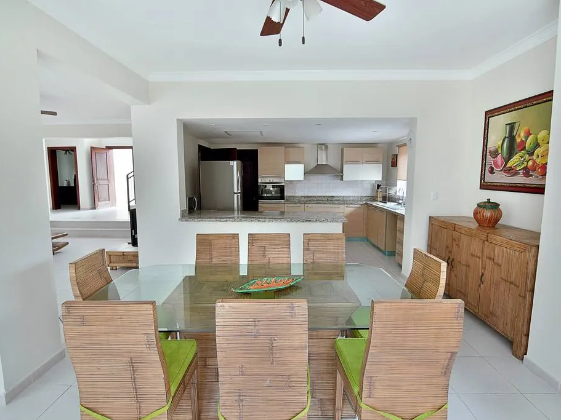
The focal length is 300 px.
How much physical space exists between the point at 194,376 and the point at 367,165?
5724 mm

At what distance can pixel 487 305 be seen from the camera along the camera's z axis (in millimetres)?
2599

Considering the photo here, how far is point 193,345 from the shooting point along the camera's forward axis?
1641 millimetres

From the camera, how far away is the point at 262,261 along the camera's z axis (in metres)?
2.55

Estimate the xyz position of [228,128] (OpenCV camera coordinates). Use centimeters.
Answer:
(-79, -123, 451)

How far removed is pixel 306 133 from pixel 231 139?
1778 millimetres

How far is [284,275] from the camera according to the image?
2199 mm

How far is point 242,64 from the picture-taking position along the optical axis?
322 centimetres

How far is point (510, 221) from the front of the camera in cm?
289

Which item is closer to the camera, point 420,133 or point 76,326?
point 76,326

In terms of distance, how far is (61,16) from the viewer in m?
2.20

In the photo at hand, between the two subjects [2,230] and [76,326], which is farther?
[2,230]

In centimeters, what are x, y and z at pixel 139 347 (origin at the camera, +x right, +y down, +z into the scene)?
(-54, 52, 114)

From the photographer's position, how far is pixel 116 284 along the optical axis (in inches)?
81.8

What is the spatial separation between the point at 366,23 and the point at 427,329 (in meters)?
2.23

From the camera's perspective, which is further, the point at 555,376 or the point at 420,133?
the point at 420,133

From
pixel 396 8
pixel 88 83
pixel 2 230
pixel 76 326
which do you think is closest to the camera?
pixel 76 326

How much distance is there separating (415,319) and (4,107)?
247 cm

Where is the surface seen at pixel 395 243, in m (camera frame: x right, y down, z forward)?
(2.00, 0.58, 5.18)

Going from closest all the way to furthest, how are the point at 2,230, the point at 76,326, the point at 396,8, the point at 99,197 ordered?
the point at 76,326 → the point at 2,230 → the point at 396,8 → the point at 99,197

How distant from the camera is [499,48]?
283cm

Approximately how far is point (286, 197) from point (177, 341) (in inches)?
213

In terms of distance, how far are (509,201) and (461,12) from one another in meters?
1.79
